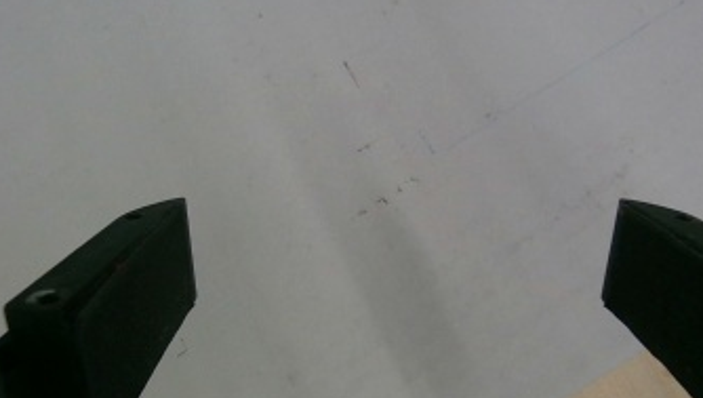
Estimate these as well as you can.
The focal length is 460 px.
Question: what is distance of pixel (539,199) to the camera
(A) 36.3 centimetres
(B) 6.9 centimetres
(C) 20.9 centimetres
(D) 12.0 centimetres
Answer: (C) 20.9 centimetres

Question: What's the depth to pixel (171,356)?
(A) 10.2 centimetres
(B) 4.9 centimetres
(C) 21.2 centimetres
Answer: (C) 21.2 centimetres

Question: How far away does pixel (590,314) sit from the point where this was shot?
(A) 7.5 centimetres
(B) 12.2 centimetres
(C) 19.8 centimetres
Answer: (C) 19.8 centimetres

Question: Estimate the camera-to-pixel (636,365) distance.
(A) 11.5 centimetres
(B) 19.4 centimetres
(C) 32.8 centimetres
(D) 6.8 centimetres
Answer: (B) 19.4 centimetres

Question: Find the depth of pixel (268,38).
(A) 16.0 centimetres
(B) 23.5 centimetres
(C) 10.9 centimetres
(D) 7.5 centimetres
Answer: (B) 23.5 centimetres

